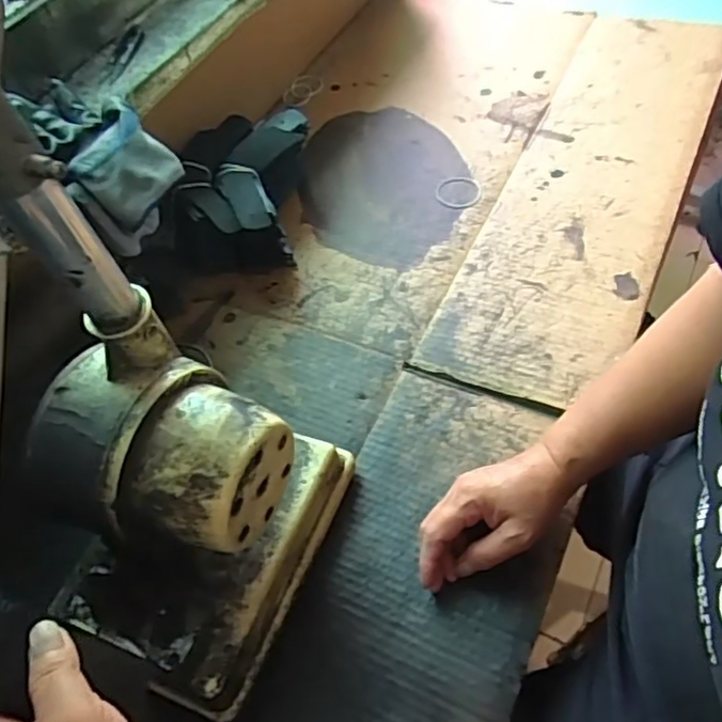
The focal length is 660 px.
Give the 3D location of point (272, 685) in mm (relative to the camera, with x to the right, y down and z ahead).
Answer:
(-65, 241, 505)

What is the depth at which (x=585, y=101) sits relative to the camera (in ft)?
2.740

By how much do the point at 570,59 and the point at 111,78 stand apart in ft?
1.958

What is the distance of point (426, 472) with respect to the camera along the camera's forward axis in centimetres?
58.7

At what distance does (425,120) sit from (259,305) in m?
0.358

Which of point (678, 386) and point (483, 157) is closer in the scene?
point (678, 386)

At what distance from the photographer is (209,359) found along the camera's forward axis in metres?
0.691

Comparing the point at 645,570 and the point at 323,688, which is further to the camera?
the point at 323,688

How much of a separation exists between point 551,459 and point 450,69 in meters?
0.637

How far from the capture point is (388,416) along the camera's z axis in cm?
62.5

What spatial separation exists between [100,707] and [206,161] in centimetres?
55.1

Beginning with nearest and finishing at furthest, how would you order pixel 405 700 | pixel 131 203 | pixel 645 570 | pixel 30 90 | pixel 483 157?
pixel 645 570
pixel 405 700
pixel 131 203
pixel 30 90
pixel 483 157

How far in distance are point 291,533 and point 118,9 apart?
2.057 ft

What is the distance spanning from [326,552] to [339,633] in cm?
6.4

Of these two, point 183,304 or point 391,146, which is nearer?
point 183,304

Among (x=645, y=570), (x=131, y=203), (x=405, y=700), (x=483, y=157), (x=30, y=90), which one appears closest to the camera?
(x=645, y=570)

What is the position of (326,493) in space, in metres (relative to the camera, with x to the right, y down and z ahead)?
(-0.028, 0.110, 0.553)

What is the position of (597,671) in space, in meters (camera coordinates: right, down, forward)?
(0.180, 0.235, 0.499)

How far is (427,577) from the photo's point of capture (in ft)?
1.659

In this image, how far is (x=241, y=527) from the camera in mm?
427

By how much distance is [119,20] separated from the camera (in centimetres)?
76.1

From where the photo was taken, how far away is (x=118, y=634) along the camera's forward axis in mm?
475

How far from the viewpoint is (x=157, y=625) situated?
0.477 m
